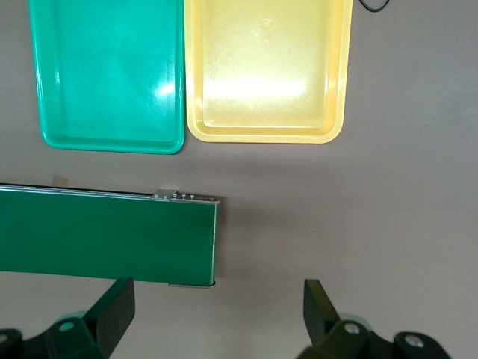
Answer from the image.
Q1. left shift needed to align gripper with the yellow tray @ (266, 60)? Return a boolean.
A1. False

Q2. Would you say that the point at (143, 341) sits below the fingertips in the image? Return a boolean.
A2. True

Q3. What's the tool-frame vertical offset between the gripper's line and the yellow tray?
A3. Up 0.227 meters

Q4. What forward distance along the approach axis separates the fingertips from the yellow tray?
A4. 0.359 meters

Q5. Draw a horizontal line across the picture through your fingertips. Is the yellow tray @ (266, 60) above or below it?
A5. Above

